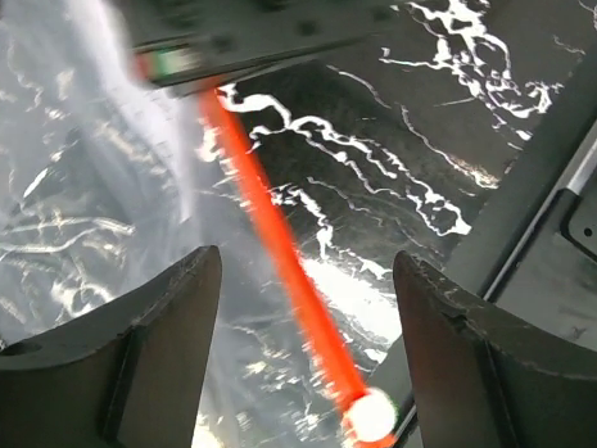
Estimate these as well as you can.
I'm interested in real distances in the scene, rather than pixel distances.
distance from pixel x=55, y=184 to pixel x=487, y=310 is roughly 31.3 centimetres
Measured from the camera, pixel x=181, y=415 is 11.1 centimetres away.
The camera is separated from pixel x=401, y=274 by 13.6 centimetres.
